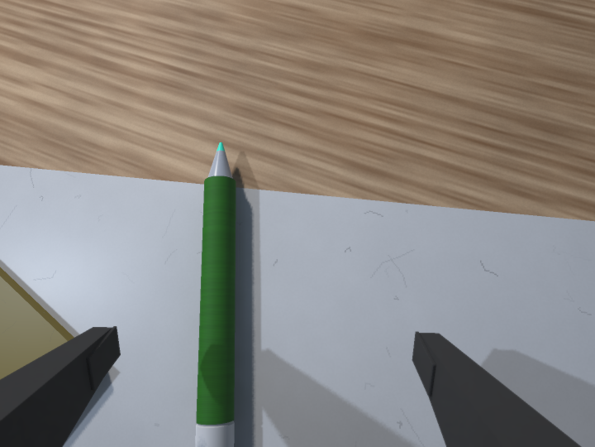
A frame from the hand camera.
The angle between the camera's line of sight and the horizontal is 72°.
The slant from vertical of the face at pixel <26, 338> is 90°.
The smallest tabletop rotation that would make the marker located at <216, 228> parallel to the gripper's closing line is 87°.
